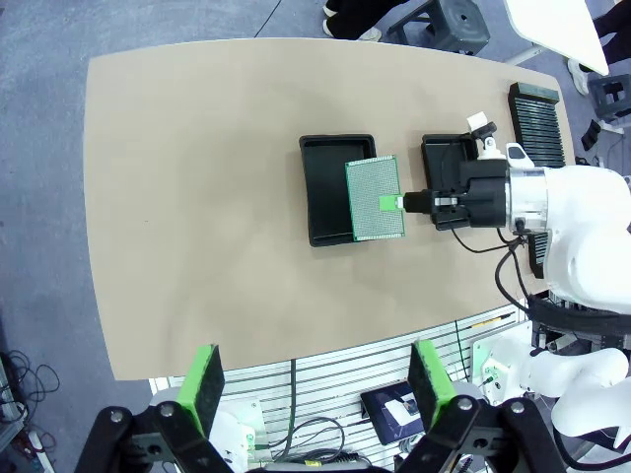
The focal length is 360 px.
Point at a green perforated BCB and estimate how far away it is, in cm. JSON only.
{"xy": [374, 197], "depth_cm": 51.3}
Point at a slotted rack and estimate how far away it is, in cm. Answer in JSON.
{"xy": [537, 117], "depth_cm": 74.4}
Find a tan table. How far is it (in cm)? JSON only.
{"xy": [198, 197], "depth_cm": 57.2}
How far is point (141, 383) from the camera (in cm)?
134.8
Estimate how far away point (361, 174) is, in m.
0.522
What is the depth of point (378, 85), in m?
0.651
